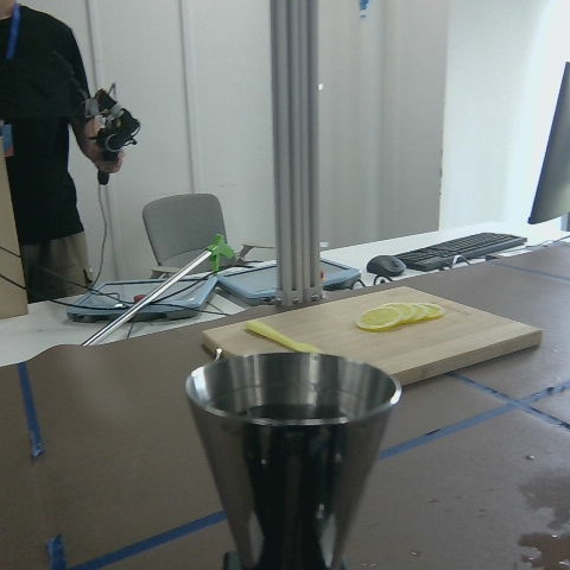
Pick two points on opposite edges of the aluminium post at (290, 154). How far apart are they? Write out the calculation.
Real span ≈ 6.1 cm
Opposite edges: (273, 155), (317, 154)
Span in the image = √((317 - 273)² + (155 - 154)²) = 44 px
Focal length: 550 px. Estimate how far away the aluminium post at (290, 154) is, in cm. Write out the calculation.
Depth = focal length × real span / span in the image = 550 × 6.1 / 44 = 76.2 cm
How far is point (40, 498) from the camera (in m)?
0.420
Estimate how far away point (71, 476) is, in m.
0.445
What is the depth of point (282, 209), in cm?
77.4
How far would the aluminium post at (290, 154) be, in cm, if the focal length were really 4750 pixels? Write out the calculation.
Depth = focal length × real span / span in the image = 4750 × 6.1 / 44 = 658.5 cm
